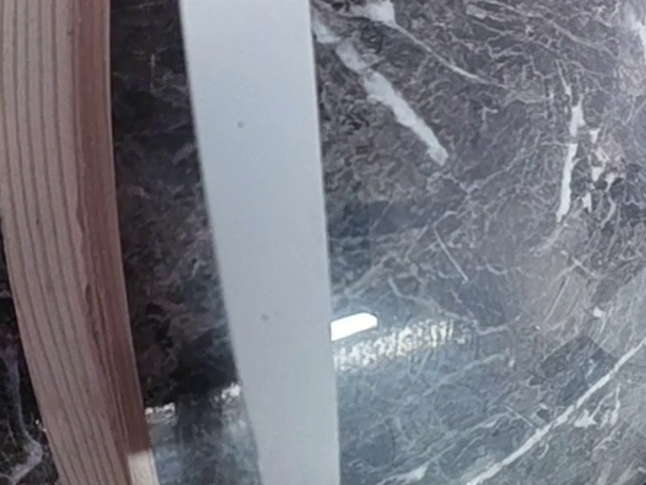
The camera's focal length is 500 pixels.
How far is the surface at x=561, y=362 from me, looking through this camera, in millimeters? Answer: Depth: 171 millimeters.
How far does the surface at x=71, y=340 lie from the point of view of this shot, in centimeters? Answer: 8 centimeters.
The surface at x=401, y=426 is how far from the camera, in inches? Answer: Close to 6 inches.
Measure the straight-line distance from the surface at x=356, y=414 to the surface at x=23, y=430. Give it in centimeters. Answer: 9 centimeters or so.
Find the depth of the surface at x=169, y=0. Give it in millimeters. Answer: It's about 89 millimeters away.
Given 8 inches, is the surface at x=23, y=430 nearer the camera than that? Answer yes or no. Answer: Yes.
